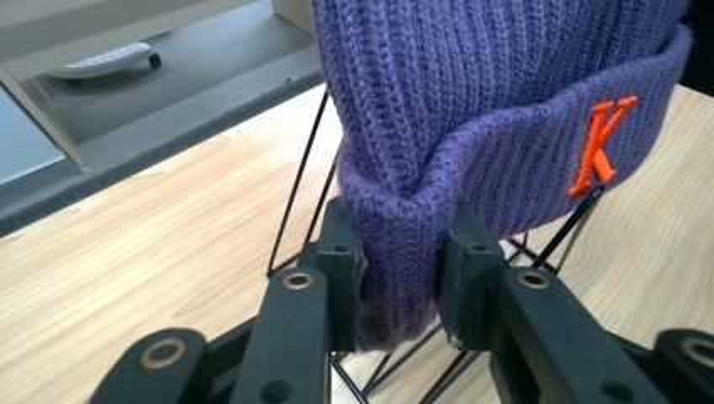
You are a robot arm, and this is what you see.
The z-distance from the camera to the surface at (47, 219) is 0.357 metres.
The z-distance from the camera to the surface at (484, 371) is 0.263 metres.
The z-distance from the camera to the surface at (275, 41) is 1.737 metres.
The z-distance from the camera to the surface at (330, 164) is 0.398 metres.
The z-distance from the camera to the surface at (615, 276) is 0.308 metres.
